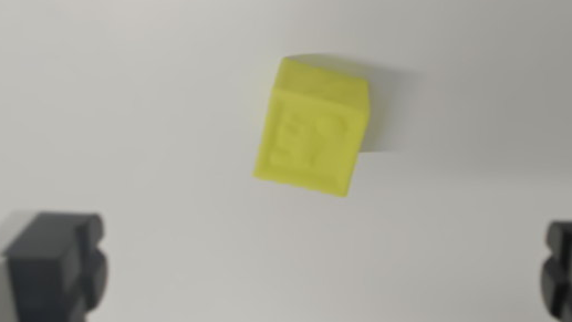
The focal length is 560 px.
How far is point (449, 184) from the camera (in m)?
0.367
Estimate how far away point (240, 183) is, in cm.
37.1
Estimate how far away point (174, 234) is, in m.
0.384
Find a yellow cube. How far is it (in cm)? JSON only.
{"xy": [319, 106], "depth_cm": 29.5}
